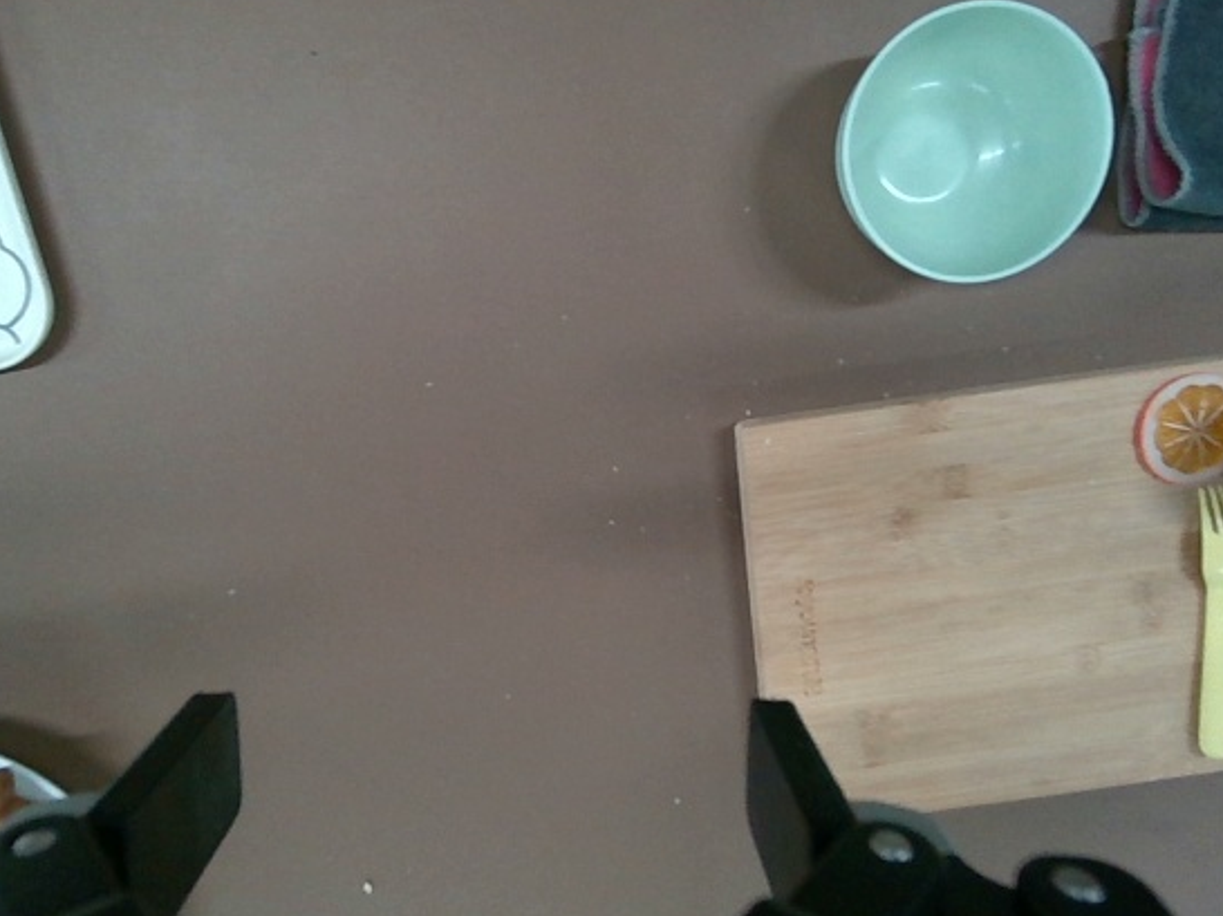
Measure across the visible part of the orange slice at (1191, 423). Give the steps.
Physical size ≈ 5.9 cm
Endpoints: (1168, 479), (1213, 372)
Size in the image = sqrt((1213 - 1168)^2 + (479 - 372)^2) = 116 px
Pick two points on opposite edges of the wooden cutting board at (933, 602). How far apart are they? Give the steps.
Physical size ≈ 23.9 cm
Endpoints: (754, 625), (1196, 569)
Size in the image = sqrt((1196 - 754)^2 + (625 - 569)^2) = 446 px
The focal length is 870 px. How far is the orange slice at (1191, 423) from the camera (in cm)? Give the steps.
Distance from the camera = focal length * physical size / size in the image = 870 * 5.9 / 116 = 44.2 cm
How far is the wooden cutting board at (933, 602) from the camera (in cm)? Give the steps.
Distance from the camera = focal length * physical size / size in the image = 870 * 23.9 / 446 = 46.6 cm
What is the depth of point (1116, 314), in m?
0.45
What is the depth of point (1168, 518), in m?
0.45
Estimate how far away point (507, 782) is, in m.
0.49
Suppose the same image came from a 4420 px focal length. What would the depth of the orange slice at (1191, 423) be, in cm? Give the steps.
Distance from the camera = focal length * physical size / size in the image = 4420 * 5.9 / 116 = 224.8 cm
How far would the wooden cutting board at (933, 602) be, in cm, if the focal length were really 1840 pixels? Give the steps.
Distance from the camera = focal length * physical size / size in the image = 1840 * 23.9 / 446 = 98.6 cm
